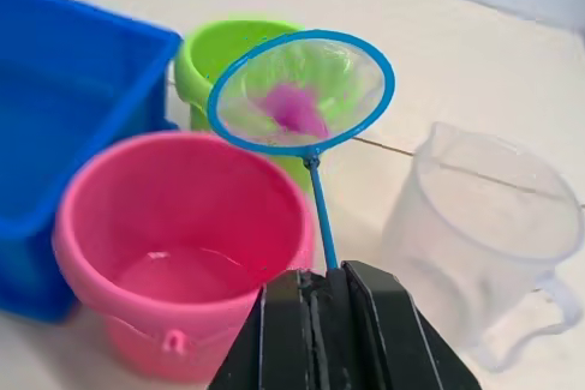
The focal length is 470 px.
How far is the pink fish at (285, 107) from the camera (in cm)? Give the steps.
Actual size ≈ 2.6 cm
Opposite edges: (263, 102), (320, 115)
Size in the image = √((320 - 263)² + (115 - 102)²) = 58 px
Depth = focal length × actual size / size in the image = 470 × 2.6 / 58 = 21.1 cm
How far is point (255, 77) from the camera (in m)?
0.207
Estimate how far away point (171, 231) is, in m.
0.269
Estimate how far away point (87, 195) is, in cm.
21.2
